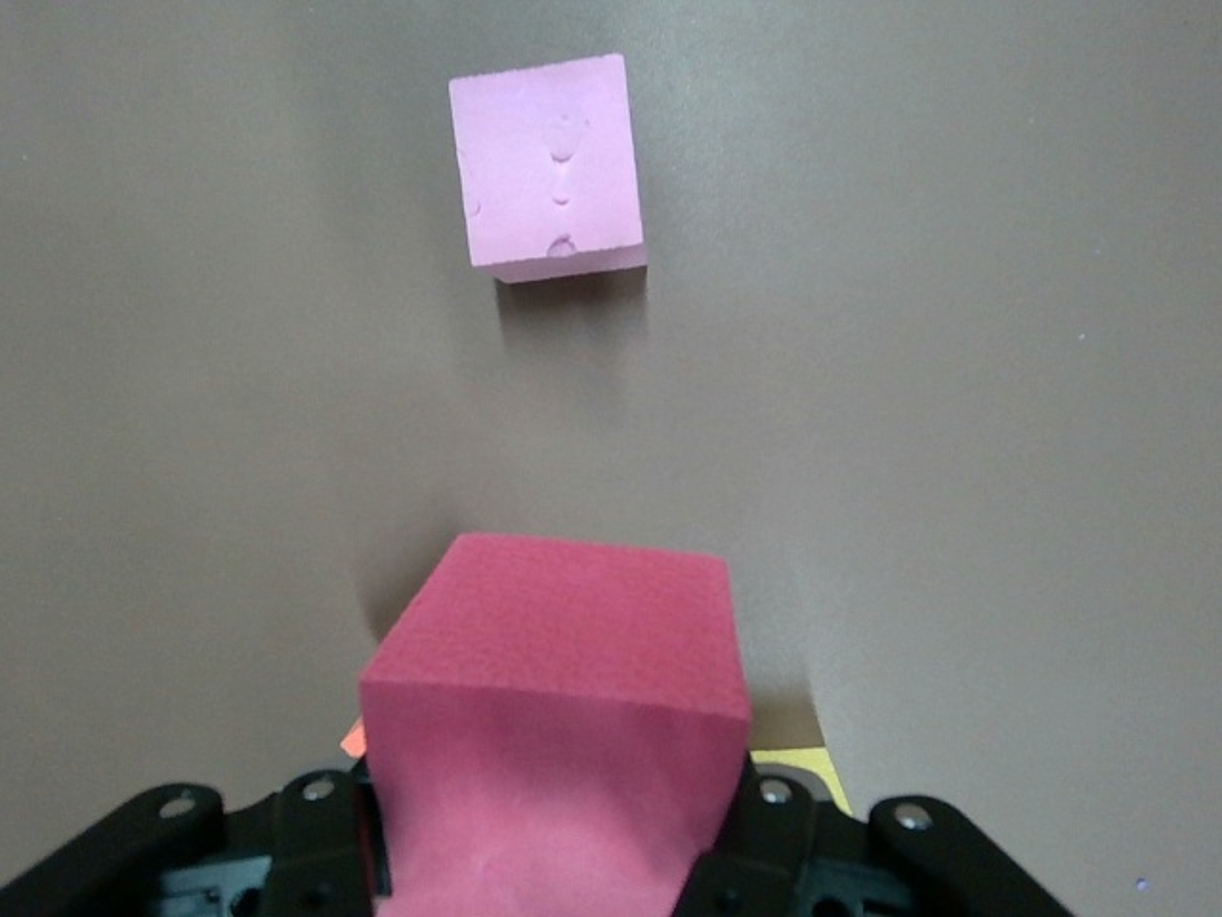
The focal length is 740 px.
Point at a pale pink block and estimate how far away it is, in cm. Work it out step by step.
Pixel: (550, 169)
Edge pixels: (461, 181), (635, 159)
Span in pixels = √((635 − 461)² + (181 − 159)²) = 175 px
True span ≈ 5.9 cm
Depth = focal length × true span / span in pixels = 740 × 5.9 / 175 = 24.9 cm
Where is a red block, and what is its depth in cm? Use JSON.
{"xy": [554, 736], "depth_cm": 11.3}
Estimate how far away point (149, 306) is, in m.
0.322
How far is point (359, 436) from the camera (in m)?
0.328
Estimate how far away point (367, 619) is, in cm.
34.2
